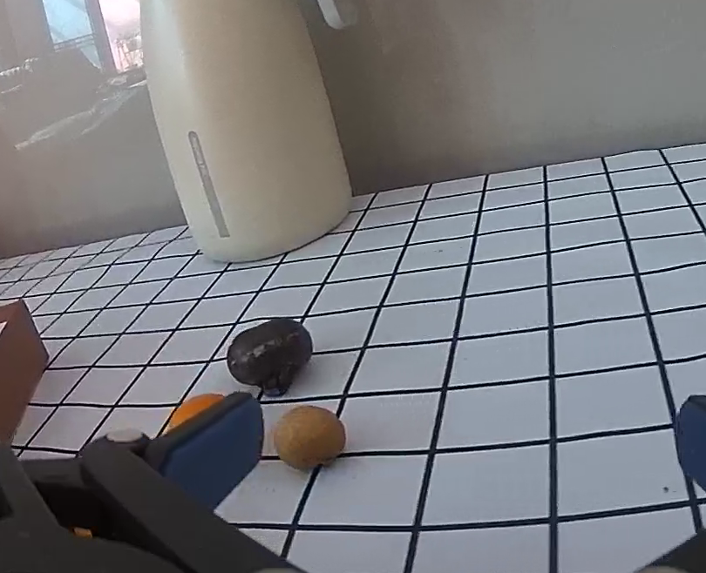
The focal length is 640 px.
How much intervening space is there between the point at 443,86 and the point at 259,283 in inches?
8.70

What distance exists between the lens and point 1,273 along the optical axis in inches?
25.42

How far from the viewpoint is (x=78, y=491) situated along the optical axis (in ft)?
0.274

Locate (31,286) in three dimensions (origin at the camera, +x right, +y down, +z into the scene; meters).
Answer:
(-0.309, 0.004, 0.567)

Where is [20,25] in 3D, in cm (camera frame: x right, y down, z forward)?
(-37.0, -26.5, 59.3)

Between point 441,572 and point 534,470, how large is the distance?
0.171ft

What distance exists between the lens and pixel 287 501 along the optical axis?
23.9cm

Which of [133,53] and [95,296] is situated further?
[133,53]

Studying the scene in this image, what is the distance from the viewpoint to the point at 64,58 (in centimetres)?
59.4

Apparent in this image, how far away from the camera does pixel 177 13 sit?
0.402m

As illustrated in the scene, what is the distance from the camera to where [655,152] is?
0.453 metres

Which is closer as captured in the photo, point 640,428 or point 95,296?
point 640,428

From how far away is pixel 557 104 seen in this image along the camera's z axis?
0.486 meters

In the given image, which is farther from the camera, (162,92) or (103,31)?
(103,31)

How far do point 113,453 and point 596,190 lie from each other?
0.396 metres

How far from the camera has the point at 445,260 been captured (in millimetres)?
385

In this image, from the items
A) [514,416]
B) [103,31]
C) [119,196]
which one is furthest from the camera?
[119,196]

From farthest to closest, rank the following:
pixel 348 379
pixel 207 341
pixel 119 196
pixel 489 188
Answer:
1. pixel 119 196
2. pixel 489 188
3. pixel 207 341
4. pixel 348 379

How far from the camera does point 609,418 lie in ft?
0.744

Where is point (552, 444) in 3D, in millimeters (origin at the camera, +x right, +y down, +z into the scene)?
(71, 59, 225)

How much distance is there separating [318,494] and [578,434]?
3.92 inches

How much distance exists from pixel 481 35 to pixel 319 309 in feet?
0.861

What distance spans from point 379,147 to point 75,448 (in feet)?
1.155
